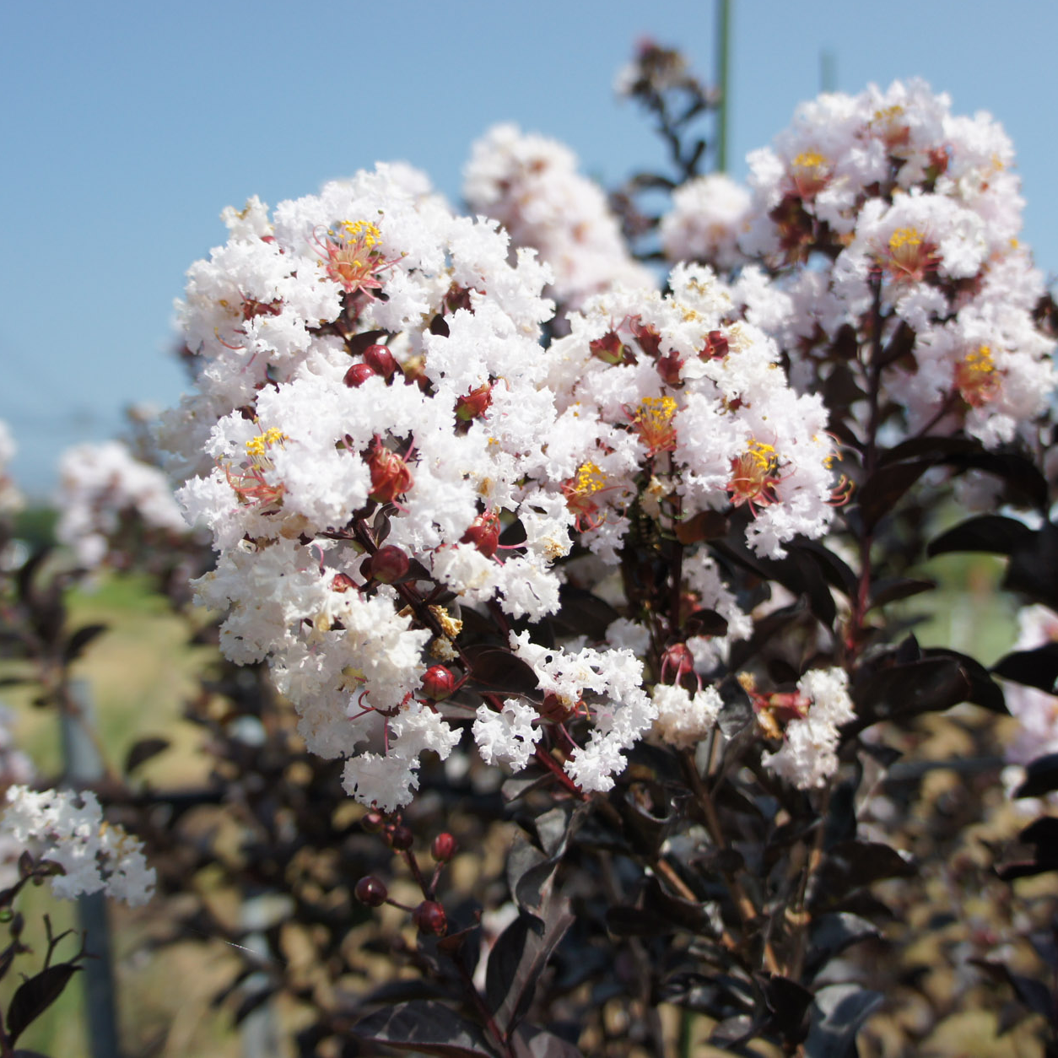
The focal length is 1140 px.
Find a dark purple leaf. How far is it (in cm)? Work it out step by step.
Position in the image: (425, 1031)
Opposite edges: (359, 1020), (494, 1051)
Apparent size = √((494 - 359)² + (1051 - 1020)²) = 139 px
Real size ≈ 3.1 cm
Distance from the camera = focal length × real size / apparent size = 1140 × 3.1 / 139 = 25.4 cm
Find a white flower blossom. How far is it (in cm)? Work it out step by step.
Position in the image: (79, 844)
Opposite edges: (9, 792), (152, 896)
Apparent size = √((152 - 9)² + (896 - 792)²) = 177 px
Real size ≈ 4.7 cm
Distance from the camera = focal length × real size / apparent size = 1140 × 4.7 / 177 = 30.3 cm
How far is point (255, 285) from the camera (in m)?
0.265
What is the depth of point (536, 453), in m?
0.251
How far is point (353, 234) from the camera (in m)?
0.272
